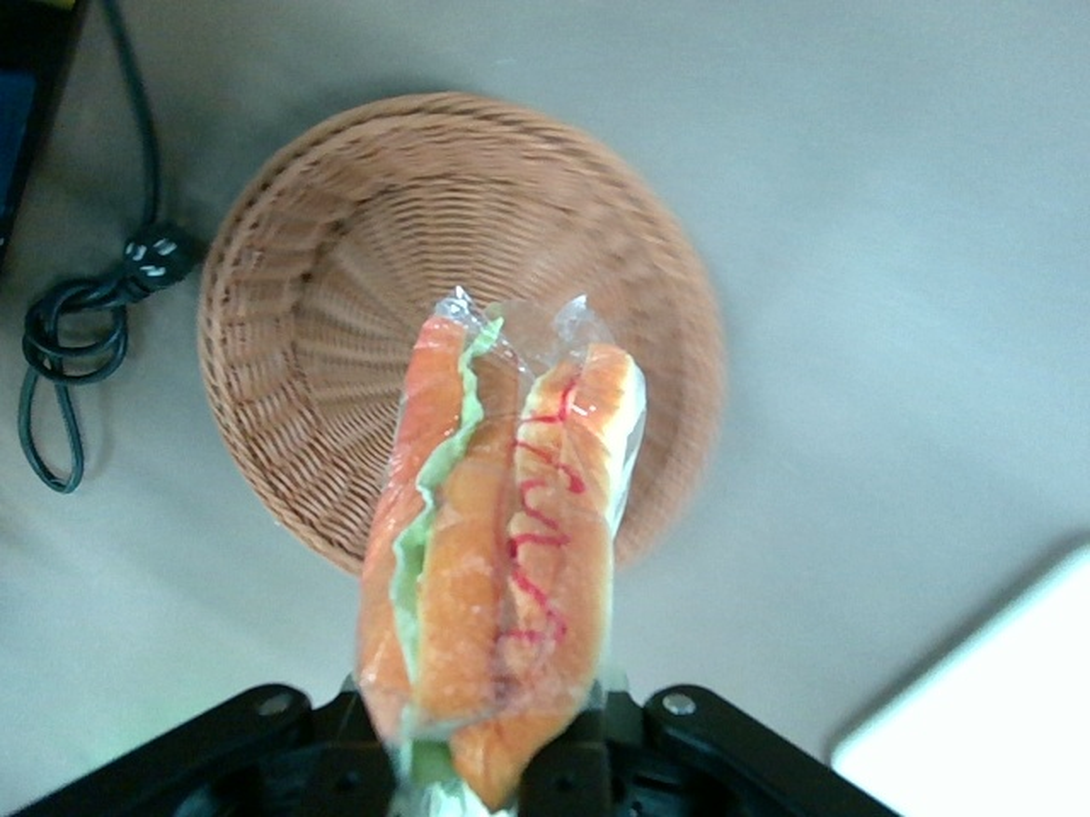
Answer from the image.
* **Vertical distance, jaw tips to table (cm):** 26.3
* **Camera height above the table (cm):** 39.6
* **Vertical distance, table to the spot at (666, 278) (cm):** 5.5
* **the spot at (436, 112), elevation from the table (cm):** 5.5
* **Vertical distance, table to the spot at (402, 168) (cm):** 2.4
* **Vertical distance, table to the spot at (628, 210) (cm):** 5.7
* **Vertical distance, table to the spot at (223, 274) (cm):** 5.5
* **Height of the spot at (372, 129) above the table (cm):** 5.7
